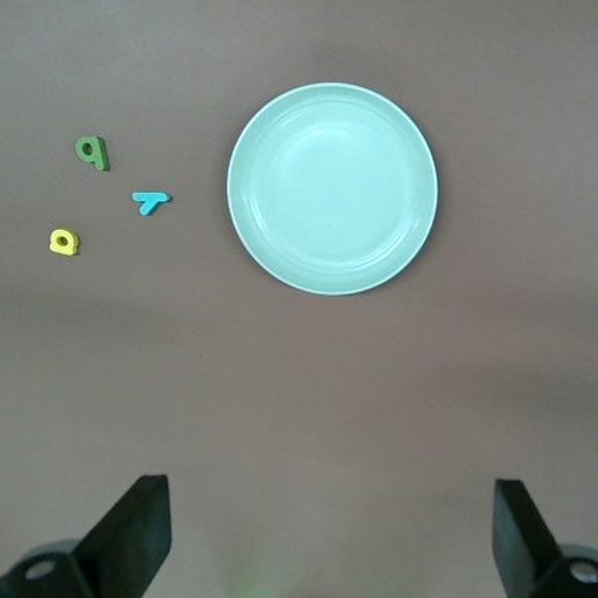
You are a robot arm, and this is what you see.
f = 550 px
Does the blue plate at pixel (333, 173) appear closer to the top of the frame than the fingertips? yes
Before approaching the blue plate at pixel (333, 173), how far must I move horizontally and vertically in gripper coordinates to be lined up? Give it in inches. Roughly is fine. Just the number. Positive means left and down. 1, -5
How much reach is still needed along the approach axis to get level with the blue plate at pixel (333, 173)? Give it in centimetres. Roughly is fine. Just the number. 39
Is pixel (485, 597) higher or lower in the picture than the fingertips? lower
